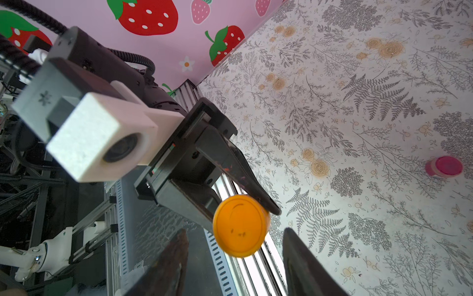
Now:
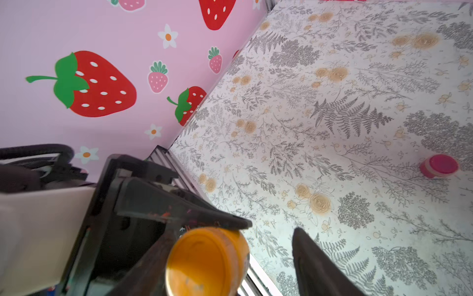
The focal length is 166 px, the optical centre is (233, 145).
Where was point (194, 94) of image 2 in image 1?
[232, 34]
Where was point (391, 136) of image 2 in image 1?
[414, 129]
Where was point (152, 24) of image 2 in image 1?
out of view
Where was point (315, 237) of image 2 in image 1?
[304, 192]
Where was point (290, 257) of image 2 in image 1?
[279, 201]
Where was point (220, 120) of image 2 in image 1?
[251, 69]
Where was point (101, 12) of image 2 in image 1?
out of view
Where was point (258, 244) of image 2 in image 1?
hidden
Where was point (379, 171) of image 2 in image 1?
[385, 157]
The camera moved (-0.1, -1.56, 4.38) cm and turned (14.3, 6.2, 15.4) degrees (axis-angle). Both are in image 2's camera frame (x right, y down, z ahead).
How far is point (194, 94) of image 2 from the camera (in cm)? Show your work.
Match in image 1: (232, 34)
Lens distortion: small, but non-square pixels can throw off triangulation
Depth ≈ 63.6 cm
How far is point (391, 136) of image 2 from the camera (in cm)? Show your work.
Match in image 1: (414, 129)
Lens distortion: small
With the camera's turn undone = (414, 129) rotated by (-14.3, -6.2, -15.4) degrees = (371, 130)
Disparity in x = 371 - 391 = -20 px
Pixels from centre = 371 - 233 = 138 px
Depth = (focal length * move right - pixels from centre * move ahead) / disparity = (166 * (-0.1) - 138 * 4.38) / (-20) = (-16.6 - 604.44) / (-20) = -621.04 / (-20) = 31.1 cm
